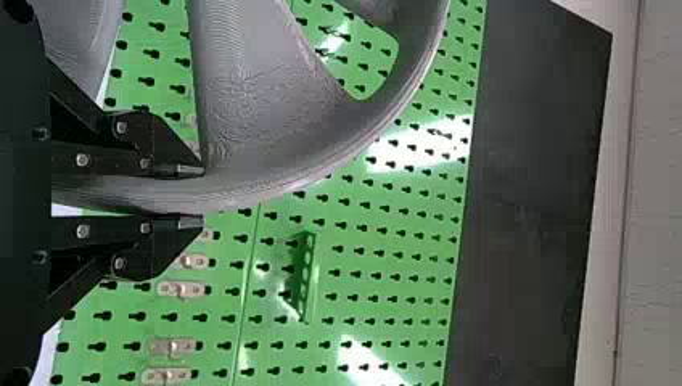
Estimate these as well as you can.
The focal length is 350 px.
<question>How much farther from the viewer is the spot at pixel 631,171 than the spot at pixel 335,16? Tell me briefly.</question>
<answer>Around 0.559 m deeper.</answer>
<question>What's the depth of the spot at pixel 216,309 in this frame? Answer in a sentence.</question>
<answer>It's 0.629 m away.</answer>
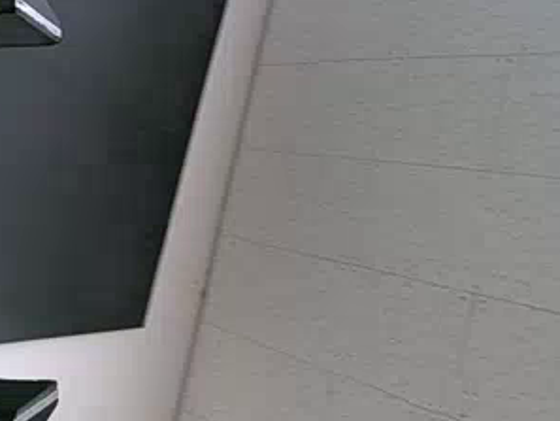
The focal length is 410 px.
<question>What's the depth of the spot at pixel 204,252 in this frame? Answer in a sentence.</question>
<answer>It's 1.323 m away.</answer>
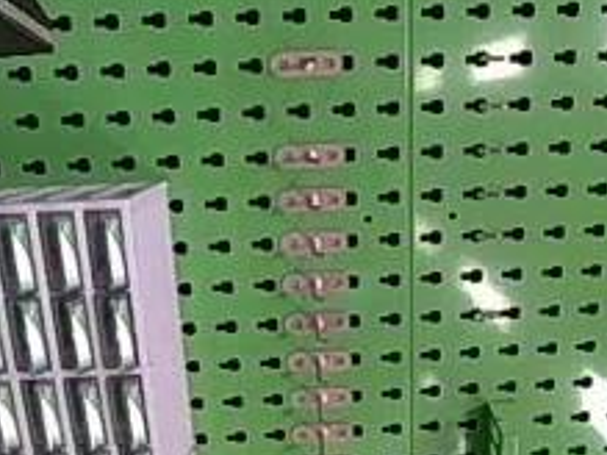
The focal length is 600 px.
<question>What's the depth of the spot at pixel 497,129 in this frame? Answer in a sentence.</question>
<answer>It's 0.676 m away.</answer>
